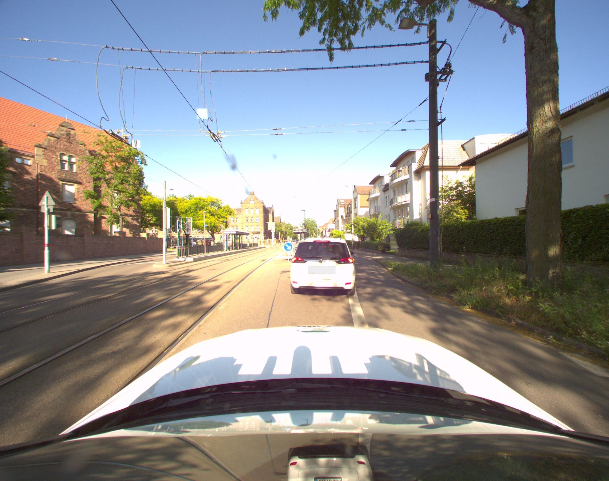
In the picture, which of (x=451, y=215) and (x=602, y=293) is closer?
(x=602, y=293)

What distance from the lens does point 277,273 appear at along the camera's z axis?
426 inches

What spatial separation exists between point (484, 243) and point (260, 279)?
9.87 metres

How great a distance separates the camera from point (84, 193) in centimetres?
2895

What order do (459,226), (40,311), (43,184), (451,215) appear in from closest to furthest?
(40,311), (459,226), (451,215), (43,184)

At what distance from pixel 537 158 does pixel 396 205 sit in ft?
77.9

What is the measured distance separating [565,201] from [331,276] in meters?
13.5

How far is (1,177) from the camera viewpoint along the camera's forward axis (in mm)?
15166

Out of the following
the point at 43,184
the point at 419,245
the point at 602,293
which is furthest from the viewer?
the point at 43,184

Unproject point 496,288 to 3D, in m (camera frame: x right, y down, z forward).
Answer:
(3.97, 1.04, 4.83)

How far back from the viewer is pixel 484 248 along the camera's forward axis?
10.1 m

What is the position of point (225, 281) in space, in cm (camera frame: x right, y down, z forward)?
(-325, 162, 891)

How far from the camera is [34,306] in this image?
5.86m

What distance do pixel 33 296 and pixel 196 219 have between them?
55218mm

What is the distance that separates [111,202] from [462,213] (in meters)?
43.0

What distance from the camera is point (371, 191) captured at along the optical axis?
3731 cm

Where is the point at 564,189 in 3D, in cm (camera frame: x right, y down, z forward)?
(1267, -241, 1127)

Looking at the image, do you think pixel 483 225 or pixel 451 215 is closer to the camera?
pixel 483 225

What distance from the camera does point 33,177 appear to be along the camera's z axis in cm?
2833

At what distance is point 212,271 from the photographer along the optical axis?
11.8 meters

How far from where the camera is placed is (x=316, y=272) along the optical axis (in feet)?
19.5

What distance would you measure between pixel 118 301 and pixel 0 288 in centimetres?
559

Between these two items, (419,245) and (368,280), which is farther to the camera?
(419,245)
